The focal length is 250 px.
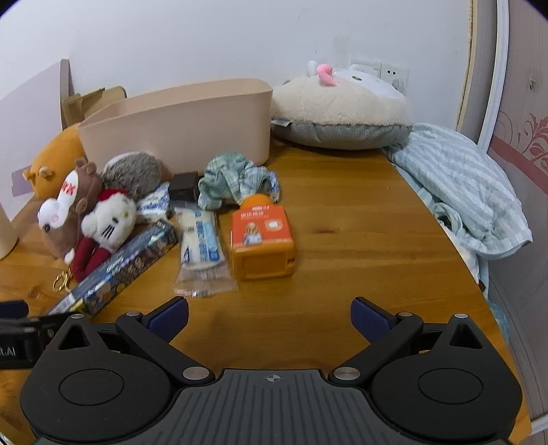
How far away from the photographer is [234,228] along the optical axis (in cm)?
21.4

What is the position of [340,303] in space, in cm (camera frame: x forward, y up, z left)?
(20.0, -5.2, -5.5)

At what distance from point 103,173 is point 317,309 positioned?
271 mm

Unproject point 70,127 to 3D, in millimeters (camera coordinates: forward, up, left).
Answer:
(321, 202, 363)

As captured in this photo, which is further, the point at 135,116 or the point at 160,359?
the point at 135,116

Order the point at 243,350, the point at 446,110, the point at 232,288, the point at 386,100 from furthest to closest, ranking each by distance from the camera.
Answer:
the point at 446,110 → the point at 386,100 → the point at 232,288 → the point at 243,350

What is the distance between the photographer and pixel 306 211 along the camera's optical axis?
294 millimetres

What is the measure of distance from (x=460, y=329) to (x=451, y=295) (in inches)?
6.47

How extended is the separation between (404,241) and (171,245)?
0.810 ft

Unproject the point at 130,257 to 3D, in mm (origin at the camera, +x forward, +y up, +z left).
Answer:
(208, -16, 129)

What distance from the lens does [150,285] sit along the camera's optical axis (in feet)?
0.699

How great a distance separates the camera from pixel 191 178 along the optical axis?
0.961 feet

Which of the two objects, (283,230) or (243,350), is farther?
(283,230)

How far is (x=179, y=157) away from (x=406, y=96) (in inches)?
24.85

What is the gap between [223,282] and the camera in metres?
0.208

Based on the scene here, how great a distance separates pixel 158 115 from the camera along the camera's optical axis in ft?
0.874

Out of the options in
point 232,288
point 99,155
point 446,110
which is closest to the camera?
point 232,288

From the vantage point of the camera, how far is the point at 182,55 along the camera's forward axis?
19.29 inches

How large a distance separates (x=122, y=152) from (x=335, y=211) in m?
0.290

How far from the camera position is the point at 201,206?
272 mm

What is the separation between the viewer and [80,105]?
0.499 meters

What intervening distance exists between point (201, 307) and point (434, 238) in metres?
0.262

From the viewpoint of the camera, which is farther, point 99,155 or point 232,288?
point 99,155
